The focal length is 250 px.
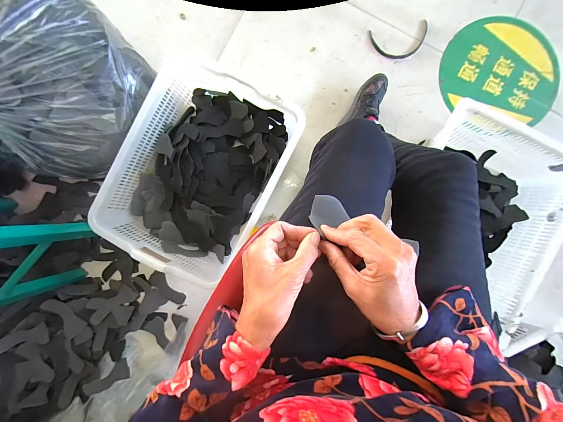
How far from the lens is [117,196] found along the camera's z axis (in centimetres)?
70.5

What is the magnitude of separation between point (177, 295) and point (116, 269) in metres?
0.21

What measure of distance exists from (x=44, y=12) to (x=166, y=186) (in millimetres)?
461

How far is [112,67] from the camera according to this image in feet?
2.09

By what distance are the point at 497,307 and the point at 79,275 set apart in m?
1.22

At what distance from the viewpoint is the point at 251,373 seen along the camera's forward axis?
0.798ft

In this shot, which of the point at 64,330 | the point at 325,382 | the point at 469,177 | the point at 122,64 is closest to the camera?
the point at 325,382

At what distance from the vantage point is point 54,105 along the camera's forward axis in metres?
0.60

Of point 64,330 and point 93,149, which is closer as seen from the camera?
point 93,149

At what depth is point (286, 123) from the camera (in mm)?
738

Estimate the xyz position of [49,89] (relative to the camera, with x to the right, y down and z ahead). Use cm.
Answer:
(-54.5, -28.5, 59.5)

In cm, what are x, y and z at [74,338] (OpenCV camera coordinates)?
(-62.4, 38.3, 76.5)

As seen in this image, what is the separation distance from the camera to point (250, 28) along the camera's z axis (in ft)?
2.69

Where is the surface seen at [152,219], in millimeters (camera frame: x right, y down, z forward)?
(-389, 27, 764)

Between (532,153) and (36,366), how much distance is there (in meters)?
1.52

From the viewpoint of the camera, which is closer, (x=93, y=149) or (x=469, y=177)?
(x=469, y=177)

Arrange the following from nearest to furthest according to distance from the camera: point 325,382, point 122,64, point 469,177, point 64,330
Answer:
point 325,382
point 469,177
point 122,64
point 64,330

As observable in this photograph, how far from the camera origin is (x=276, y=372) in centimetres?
27.0

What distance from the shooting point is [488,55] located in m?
0.81

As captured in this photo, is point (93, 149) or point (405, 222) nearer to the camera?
point (405, 222)

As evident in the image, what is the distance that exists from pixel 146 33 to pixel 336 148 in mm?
846

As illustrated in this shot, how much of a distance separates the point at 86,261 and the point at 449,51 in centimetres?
134.1

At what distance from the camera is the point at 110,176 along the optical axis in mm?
661
